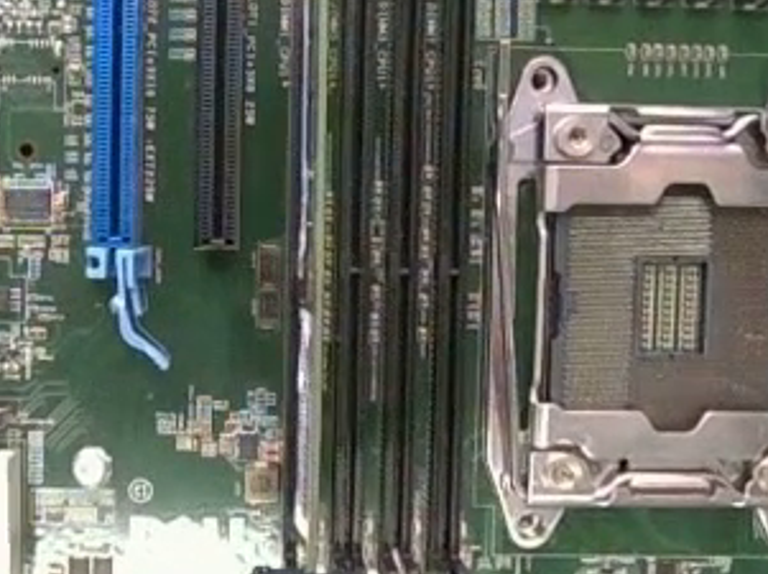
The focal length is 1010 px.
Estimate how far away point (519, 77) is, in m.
0.209
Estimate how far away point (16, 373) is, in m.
0.210
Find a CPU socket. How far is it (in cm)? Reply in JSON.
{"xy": [674, 353], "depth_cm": 21.0}
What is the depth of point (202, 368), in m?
0.211
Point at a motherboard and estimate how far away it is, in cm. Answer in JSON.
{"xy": [455, 139], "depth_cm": 20.8}
